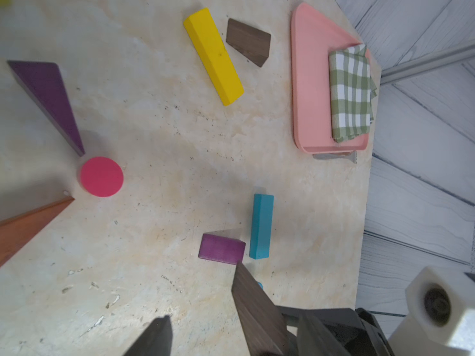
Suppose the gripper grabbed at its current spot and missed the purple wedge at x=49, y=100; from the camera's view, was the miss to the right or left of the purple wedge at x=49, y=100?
Right.
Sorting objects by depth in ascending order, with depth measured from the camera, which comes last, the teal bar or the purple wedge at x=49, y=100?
The teal bar.
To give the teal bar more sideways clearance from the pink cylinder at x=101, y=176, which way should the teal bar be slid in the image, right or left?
Right.
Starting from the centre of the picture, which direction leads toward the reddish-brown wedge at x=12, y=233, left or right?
Left.
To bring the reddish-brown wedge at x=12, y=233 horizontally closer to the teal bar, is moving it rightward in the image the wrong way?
No.
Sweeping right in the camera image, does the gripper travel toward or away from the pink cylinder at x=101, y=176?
Away from.
